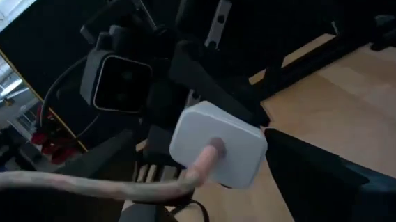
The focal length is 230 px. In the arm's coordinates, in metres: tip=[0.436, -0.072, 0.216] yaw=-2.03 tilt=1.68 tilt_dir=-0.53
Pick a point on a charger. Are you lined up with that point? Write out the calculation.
Charger: pixel (218, 146)
Where the gripper would land, going straight down: (198, 138)
Gap right in the image: about 0.006 m
Gap up in the image: about -0.010 m
Image right, in the arm's axes = (cos(yaw), sin(yaw)) = (cos(-2.03), sin(-2.03)) = (-0.443, -0.896)
Image up, in the arm's axes = (-sin(yaw), cos(yaw)) = (0.896, -0.443)
Move = gap right * image right + gap up * image up = 0.006 * (-0.443, -0.896) + (-0.010) * (0.896, -0.443) = (-0.012, -0.001) m
Target = tip + move = (0.436, -0.072) + (-0.012, -0.001) = (0.424, -0.073) m
Length of the move = sqrt((-0.012)^2 + (-0.001)^2) = 0.012 m
Lined up (within 0.02 m)? 0.012 < 0.02, so yes
